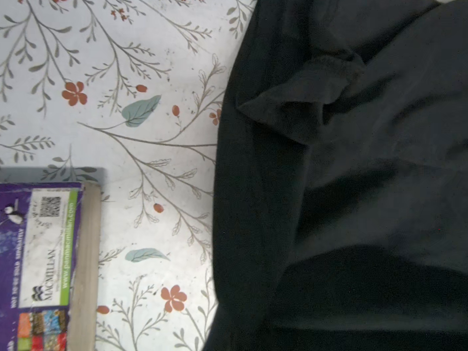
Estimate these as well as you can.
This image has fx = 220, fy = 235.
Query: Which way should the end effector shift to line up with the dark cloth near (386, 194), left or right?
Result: right
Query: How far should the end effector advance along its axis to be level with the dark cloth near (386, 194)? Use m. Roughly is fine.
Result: 0.09 m
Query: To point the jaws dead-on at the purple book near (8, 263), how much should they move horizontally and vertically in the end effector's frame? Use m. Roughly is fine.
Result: 0.14 m to the left and 0.03 m down
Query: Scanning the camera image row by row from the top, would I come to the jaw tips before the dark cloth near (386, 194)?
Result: no
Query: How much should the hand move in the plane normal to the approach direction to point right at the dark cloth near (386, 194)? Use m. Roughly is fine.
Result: 0.12 m to the right and 0.02 m down
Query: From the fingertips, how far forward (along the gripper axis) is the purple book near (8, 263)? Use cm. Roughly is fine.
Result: 3 cm
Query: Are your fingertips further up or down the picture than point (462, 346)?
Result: up
